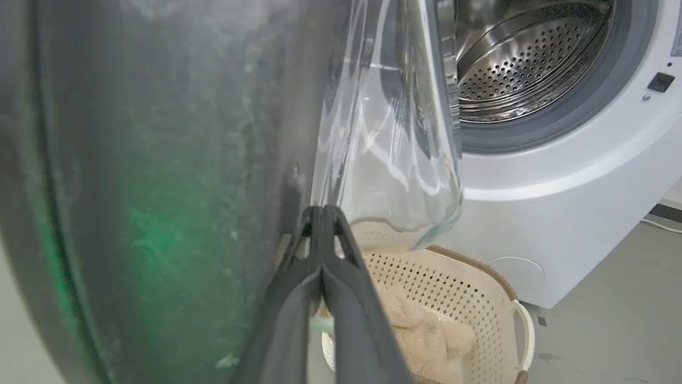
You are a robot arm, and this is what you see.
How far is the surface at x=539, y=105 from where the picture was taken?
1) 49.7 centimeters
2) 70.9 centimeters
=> 1)
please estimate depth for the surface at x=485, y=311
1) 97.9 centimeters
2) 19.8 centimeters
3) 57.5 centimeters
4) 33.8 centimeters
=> 3)
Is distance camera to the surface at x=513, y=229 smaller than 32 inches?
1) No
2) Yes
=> 2)
